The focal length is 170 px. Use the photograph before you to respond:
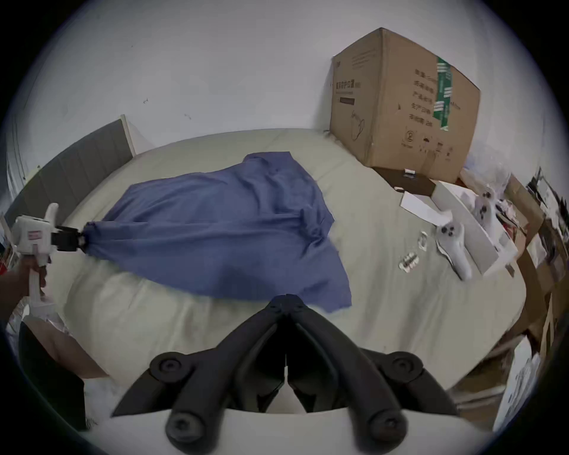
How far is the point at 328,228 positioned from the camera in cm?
27.9

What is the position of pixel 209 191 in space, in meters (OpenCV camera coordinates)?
(-0.171, -0.083, 0.355)

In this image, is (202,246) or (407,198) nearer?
(202,246)

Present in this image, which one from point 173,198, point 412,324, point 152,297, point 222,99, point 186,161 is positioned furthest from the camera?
point 222,99

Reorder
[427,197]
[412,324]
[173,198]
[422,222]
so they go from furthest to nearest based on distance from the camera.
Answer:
[427,197] → [173,198] → [422,222] → [412,324]

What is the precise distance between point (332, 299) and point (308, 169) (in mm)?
370

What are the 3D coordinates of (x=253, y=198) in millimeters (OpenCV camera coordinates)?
(-62, -60, 334)

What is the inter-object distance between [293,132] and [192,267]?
881 millimetres

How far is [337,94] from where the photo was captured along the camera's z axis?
683mm

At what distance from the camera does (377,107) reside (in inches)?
14.87

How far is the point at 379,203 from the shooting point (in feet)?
1.12

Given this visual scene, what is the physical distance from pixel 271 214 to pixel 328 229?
101 mm

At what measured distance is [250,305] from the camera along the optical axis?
0.18m

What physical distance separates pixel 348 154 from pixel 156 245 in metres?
0.67

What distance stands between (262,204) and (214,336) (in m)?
0.23

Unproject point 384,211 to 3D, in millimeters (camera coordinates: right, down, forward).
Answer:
(217, -36, 324)

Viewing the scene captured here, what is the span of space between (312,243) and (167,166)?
66.9 cm

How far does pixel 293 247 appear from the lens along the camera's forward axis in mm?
243

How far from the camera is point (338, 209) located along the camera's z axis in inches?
12.71

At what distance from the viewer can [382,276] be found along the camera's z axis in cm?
21.2

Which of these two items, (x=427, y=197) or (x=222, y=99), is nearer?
(x=427, y=197)

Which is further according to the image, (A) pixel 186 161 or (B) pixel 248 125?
(B) pixel 248 125

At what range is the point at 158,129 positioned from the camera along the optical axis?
2.813 ft
